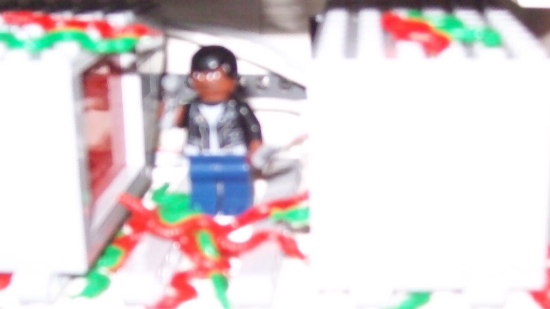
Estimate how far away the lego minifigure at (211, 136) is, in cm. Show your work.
Edge pixels: (198, 50), (239, 212)
Real size ≈ 4.2 cm
Size in the image = √((239 − 198)² + (212 − 50)²) = 167 px
Focal length ≈ 890 px
Depth = focal length × real size / size in the image = 890 × 4.2 / 167 = 22.4 cm
